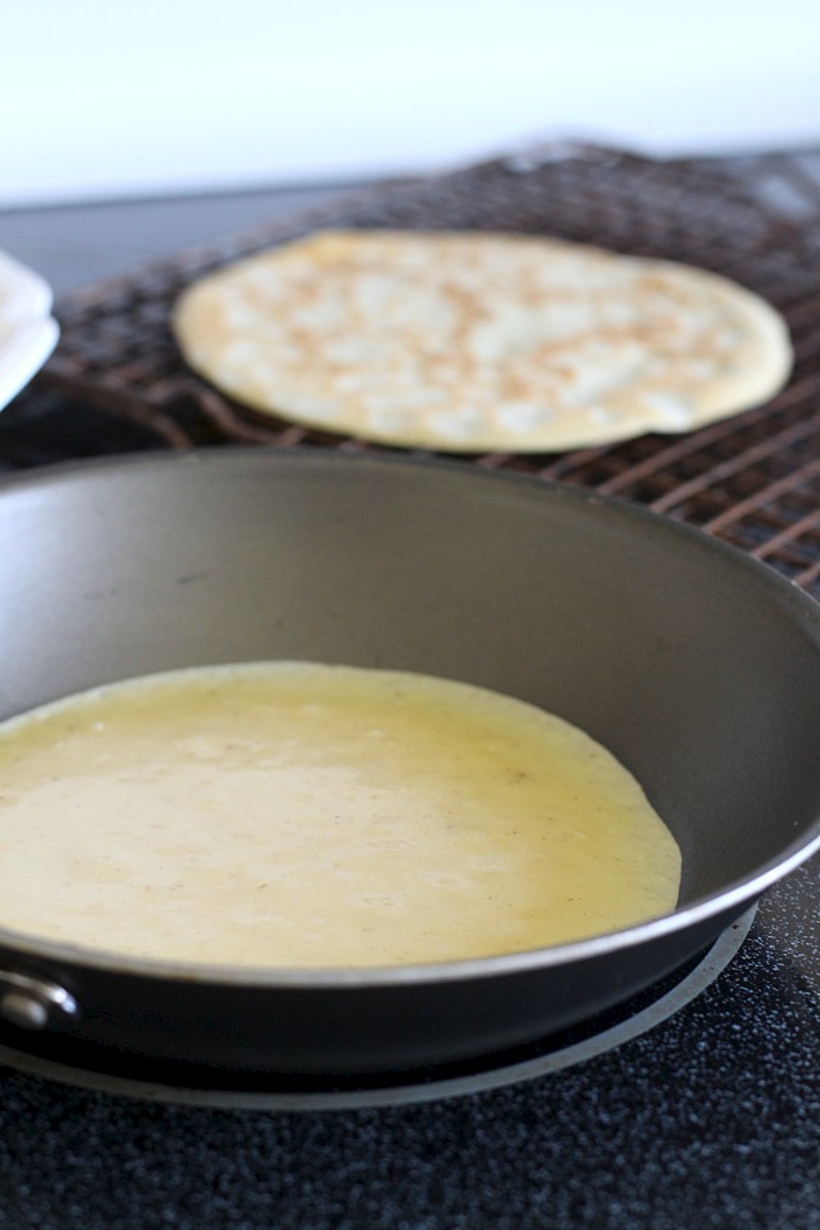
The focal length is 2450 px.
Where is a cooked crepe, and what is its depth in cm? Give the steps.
Position in the image: (480, 340)
Edge pixels: (174, 324), (786, 357)
Size in pixels = √((786 − 174)² + (357 − 324)²) = 613 px
Physical size ≈ 19.5 cm
Distance = focal length × physical size / size in pixels = 2450 × 19.5 / 613 = 77.9 cm
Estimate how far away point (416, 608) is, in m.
0.59
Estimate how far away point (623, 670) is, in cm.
57.6
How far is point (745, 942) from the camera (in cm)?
53.9
